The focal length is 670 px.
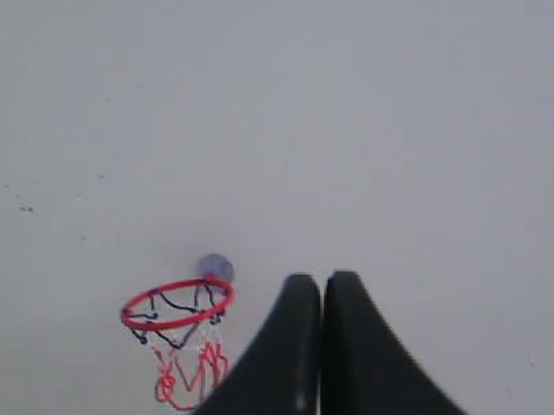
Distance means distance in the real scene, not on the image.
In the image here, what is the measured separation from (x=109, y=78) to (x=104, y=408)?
0.36m

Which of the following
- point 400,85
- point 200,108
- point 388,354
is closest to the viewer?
point 388,354

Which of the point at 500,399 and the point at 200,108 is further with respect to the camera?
the point at 200,108

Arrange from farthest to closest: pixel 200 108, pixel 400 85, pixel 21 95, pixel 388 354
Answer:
pixel 21 95, pixel 200 108, pixel 400 85, pixel 388 354

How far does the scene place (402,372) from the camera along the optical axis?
0.09 meters

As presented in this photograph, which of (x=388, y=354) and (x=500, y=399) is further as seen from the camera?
(x=500, y=399)

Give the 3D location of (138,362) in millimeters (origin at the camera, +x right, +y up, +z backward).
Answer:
(-147, -164, -756)

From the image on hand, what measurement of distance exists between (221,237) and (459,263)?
243 mm

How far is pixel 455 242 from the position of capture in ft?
2.08

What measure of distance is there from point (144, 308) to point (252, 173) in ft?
0.56

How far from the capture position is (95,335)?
76.7 cm

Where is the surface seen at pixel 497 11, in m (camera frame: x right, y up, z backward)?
(0.202, 0.179, -0.591)

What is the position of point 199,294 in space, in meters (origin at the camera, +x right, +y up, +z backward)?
(-0.077, -0.087, -0.696)

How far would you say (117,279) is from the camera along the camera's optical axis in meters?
0.75

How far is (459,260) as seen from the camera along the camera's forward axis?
2.082 feet

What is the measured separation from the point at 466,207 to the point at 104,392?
0.44 m

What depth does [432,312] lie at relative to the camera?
650 millimetres

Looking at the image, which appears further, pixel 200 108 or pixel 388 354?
pixel 200 108

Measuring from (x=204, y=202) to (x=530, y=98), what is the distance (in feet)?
1.11

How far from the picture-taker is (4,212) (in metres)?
0.78

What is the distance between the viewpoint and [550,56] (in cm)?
58.1

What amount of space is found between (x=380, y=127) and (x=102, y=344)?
38.6 centimetres

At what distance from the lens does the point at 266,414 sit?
7.6 centimetres
